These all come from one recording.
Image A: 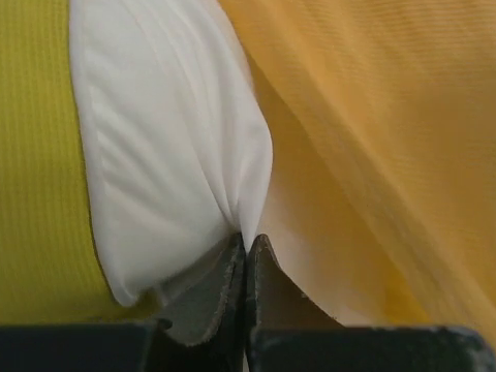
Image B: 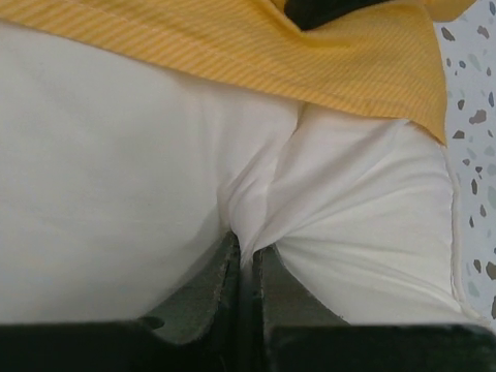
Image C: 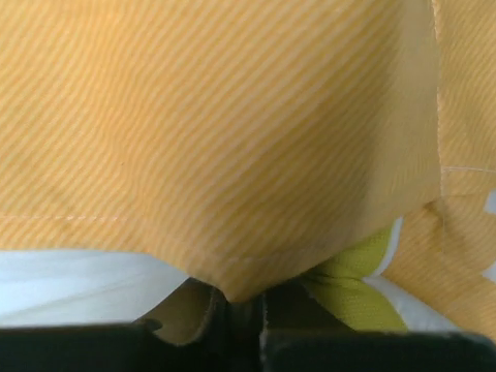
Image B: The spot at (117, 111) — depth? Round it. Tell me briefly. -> That's 13 cm.
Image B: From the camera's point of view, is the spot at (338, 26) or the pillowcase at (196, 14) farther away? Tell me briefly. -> That would be the spot at (338, 26).
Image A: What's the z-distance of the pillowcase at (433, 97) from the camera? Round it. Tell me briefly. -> I'd say 16 cm.
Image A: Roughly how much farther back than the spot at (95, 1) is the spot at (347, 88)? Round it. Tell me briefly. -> Roughly 6 cm.
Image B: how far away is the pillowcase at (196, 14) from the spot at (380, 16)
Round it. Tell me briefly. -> My estimate is 9 cm.
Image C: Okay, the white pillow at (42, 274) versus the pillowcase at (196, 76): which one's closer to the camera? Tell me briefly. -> The pillowcase is closer.
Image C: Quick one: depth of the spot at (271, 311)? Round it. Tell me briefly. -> I'd estimate 8 cm.
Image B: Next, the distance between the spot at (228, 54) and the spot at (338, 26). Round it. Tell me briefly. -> It comes to 6 cm.
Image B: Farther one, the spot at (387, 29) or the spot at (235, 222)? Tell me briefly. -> Probably the spot at (387, 29).
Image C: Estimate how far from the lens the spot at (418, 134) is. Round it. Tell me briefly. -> 12 cm or so.
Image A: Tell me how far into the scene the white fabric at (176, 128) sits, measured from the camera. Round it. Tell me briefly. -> I'd say 11 cm.
